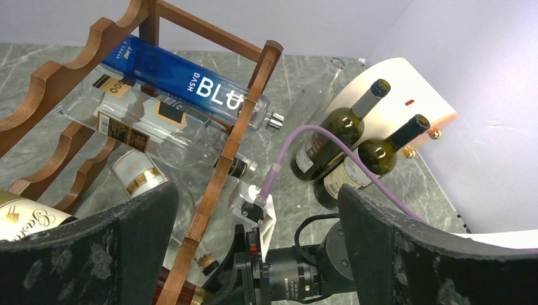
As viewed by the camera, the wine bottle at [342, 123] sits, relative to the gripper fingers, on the right.
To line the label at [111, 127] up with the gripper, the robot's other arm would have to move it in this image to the right.
